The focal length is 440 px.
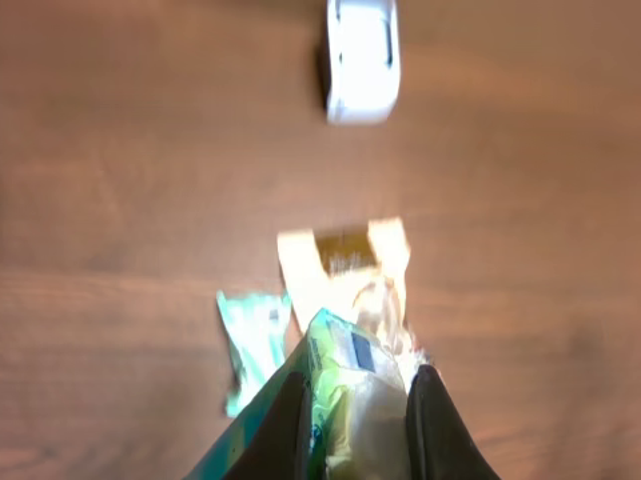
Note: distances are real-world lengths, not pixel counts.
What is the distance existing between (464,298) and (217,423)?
1.064ft

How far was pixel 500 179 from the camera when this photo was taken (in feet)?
1.986

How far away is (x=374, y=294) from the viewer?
49.7 centimetres

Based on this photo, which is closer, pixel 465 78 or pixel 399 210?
pixel 399 210

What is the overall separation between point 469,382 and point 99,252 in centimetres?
44.2

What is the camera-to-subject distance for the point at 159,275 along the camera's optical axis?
466 mm

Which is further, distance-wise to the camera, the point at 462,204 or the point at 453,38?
the point at 453,38

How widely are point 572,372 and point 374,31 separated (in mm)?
507

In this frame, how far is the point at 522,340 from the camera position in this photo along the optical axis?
54.8cm

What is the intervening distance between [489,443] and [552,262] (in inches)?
10.28

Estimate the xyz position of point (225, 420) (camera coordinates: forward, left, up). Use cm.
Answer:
(44.4, 9.6, -18.4)

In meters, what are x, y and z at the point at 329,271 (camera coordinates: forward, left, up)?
(0.500, -0.011, -0.036)

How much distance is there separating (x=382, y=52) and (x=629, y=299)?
501 millimetres

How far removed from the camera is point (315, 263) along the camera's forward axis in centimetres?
50.2

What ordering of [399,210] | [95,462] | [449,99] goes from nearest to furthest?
1. [95,462]
2. [399,210]
3. [449,99]

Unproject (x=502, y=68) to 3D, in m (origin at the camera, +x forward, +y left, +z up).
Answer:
(0.662, -0.286, 0.269)

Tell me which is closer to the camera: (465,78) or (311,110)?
(311,110)

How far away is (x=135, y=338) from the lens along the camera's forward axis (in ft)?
1.461

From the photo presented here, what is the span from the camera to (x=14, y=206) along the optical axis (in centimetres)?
45.0

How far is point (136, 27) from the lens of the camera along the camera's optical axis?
1.746 feet

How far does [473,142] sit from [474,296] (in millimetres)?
224

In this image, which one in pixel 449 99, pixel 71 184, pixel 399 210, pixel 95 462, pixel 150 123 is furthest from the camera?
pixel 449 99

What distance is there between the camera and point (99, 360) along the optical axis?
433mm
